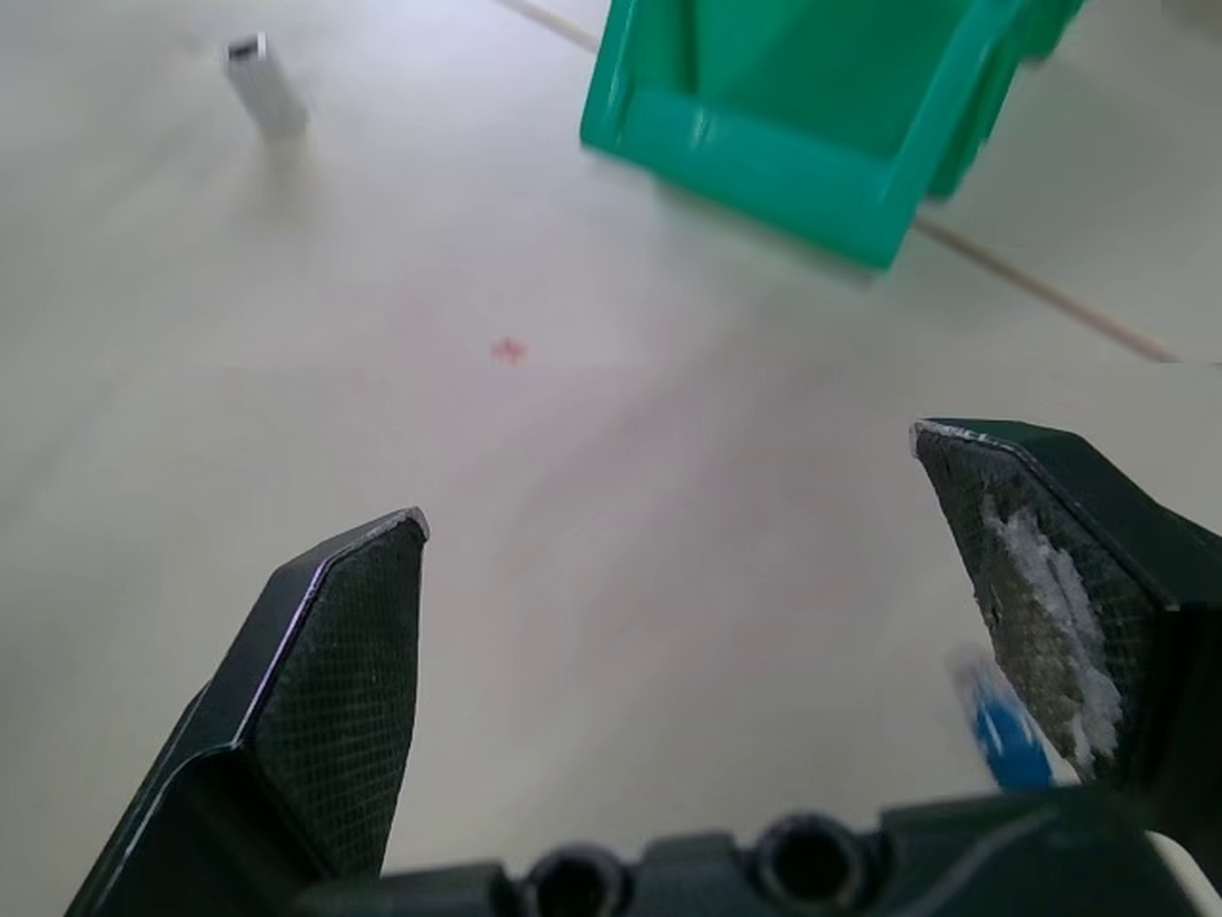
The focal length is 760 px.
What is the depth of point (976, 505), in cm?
8.6
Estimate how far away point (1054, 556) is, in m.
0.071
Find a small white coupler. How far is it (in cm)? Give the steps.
Position in the image: (264, 86)
Endpoints: (237, 40), (291, 138)
Apparent size = √((291 − 237)² + (138 − 40)²) = 112 px
Actual size ≈ 4.7 cm
Depth = focal length × actual size / apparent size = 760 × 4.7 / 112 = 31.9 cm
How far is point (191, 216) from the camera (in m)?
0.288
